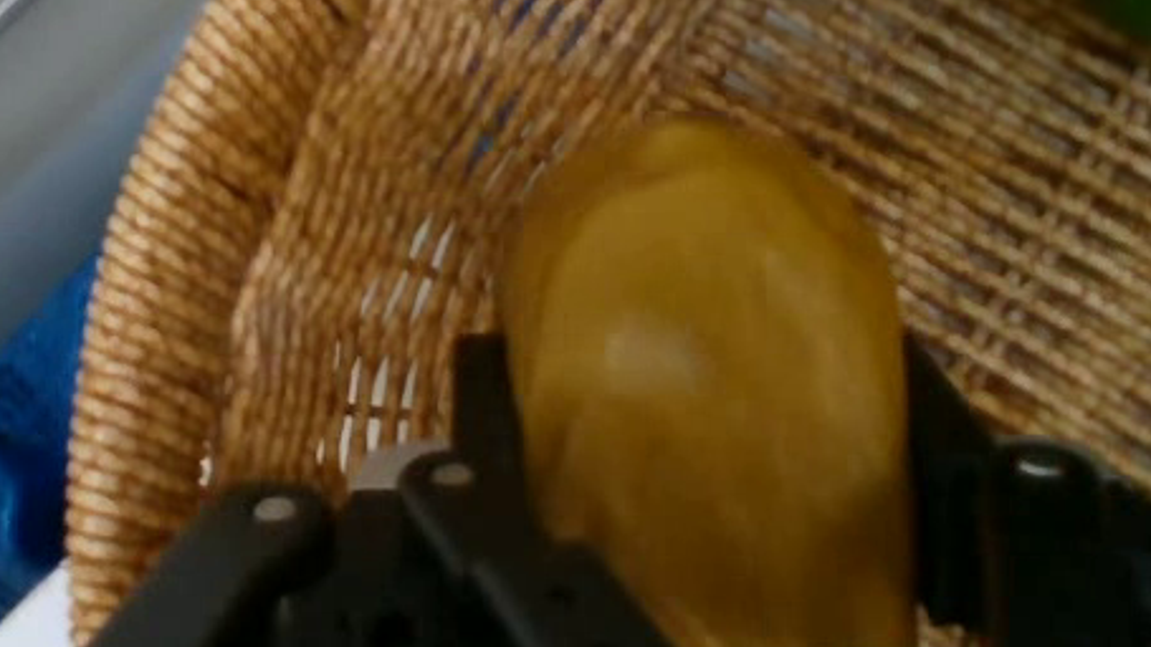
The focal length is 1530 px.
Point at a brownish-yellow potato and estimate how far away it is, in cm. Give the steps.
Location: (696, 296)
Edges: (516, 398), (903, 380)
Size in the image = √((903 − 516)² + (398 − 380)²) = 387 px
Real size ≈ 3.8 cm
Depth = focal length × real size / size in the image = 1530 × 3.8 / 387 = 15.0 cm
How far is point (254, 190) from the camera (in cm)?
20.2
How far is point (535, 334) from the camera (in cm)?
15.9
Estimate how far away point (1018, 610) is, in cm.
10.8
